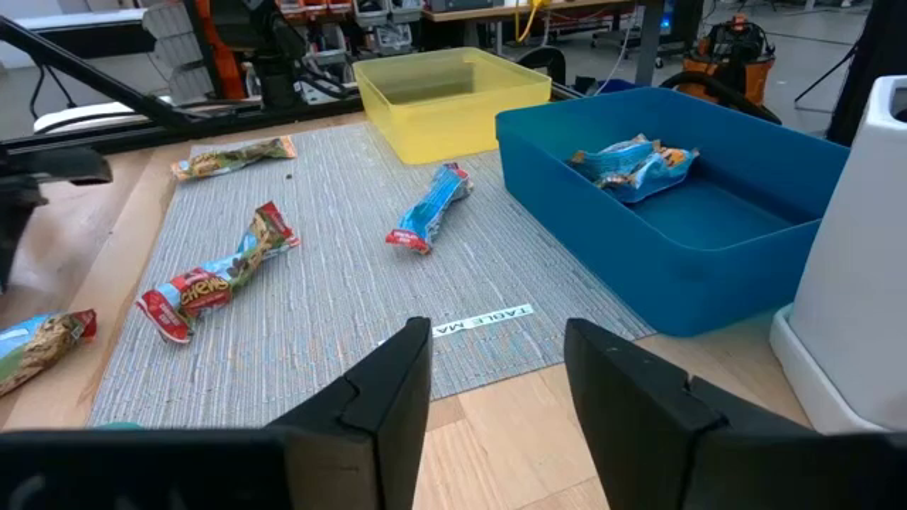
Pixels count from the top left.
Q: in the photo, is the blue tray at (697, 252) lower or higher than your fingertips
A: higher
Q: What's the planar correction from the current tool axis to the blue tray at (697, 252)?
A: 10.9 cm right and 2.1 cm down
